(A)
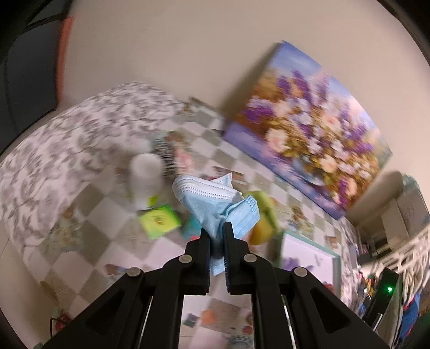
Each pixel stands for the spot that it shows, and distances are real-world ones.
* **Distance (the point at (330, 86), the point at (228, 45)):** 14.5 in
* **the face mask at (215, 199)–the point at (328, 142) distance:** 20.3 in
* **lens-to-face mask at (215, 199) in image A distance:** 4.6 in
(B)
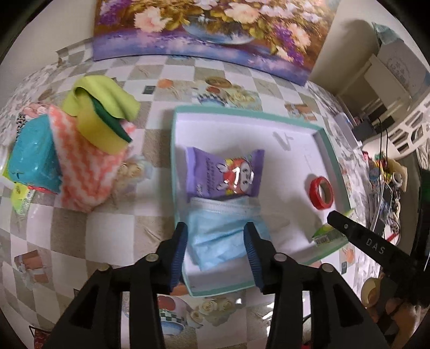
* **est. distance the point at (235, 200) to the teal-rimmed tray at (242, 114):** 5.4 in
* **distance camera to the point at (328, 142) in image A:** 17.3 in
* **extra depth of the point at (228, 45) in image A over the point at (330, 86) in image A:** 2.8 in
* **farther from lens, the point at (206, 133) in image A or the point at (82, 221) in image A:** the point at (206, 133) in image A
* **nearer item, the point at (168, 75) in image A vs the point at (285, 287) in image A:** the point at (285, 287) in image A
